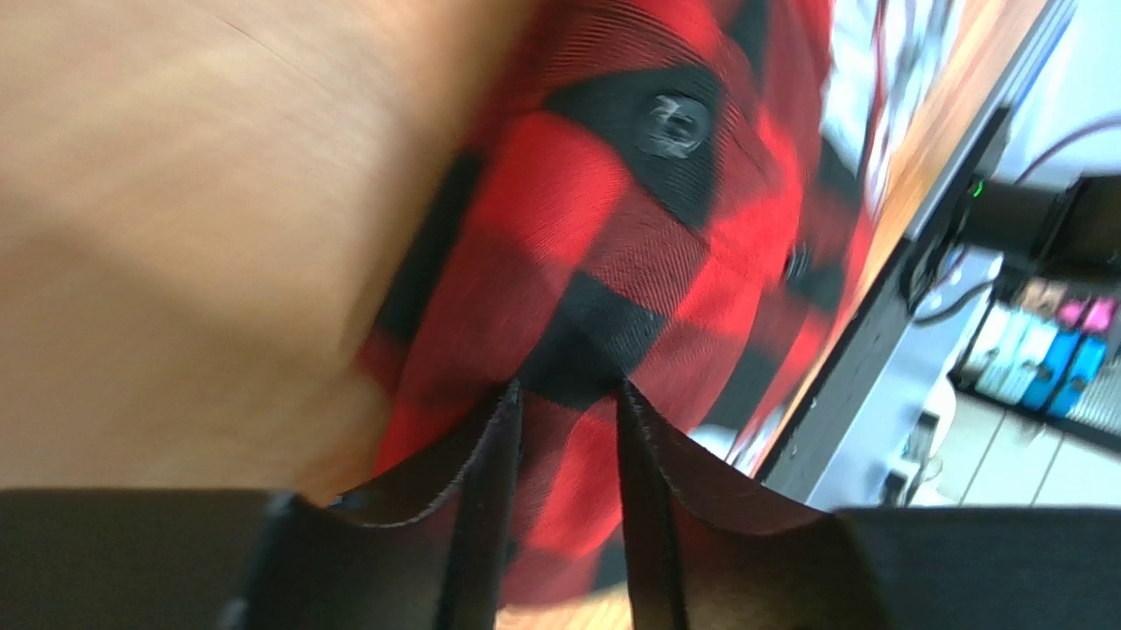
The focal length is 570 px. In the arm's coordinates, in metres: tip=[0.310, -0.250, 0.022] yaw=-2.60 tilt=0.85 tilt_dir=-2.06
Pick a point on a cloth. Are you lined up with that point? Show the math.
Cloth: at (640, 250)
Where the gripper would land if lowered straight down: (565, 392)
Error right in the image ~ 0.014 m
Error up in the image ~ 0.039 m
Image right, in the arm's axes = (cos(yaw), sin(yaw)) = (cos(-2.60), sin(-2.60)) = (-0.857, -0.516)
Image up, in the arm's axes = (-sin(yaw), cos(yaw)) = (0.516, -0.857)
Move = error right * image right + error up * image up = 0.014 * (-0.857, -0.516) + 0.039 * (0.516, -0.857) = (0.008, -0.041) m
Target = tip + move = (0.310, -0.250) + (0.008, -0.041) = (0.318, -0.291) m
Length of the move = sqrt(0.008**2 + (-0.041)**2) = 0.042 m
Lined up (within 0.02 m)? 0.042 >= 0.02, so no
